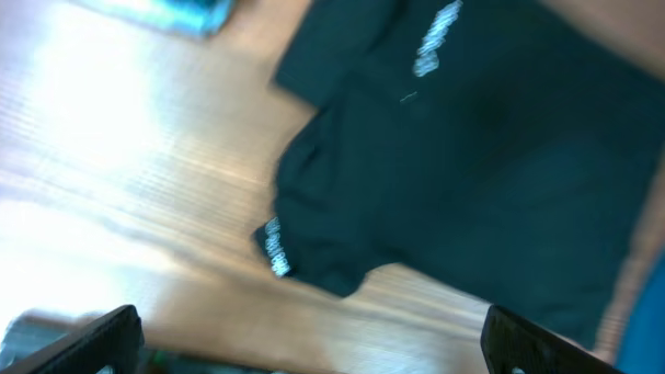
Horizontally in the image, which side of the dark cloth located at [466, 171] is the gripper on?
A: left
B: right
A
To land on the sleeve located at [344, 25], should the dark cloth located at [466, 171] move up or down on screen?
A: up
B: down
A
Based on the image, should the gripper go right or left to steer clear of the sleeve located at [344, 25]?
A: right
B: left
B
